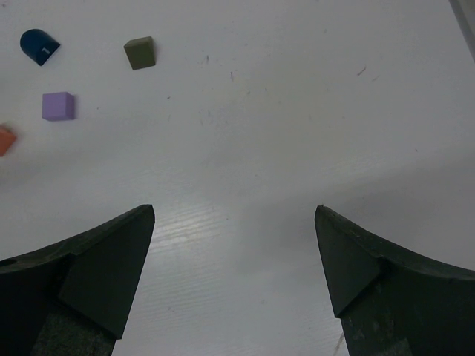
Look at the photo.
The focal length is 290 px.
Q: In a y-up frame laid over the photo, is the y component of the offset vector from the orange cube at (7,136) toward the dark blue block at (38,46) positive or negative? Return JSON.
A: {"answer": "positive"}
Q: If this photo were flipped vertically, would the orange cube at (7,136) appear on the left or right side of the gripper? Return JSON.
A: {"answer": "left"}
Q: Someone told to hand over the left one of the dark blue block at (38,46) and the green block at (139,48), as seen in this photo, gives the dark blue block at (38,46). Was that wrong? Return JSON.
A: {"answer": "no"}
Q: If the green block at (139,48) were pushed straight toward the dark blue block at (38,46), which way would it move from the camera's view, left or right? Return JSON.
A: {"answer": "left"}
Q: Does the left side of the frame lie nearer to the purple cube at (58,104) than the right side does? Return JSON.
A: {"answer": "yes"}
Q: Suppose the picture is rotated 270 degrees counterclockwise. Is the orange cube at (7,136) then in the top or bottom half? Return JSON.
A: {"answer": "top"}
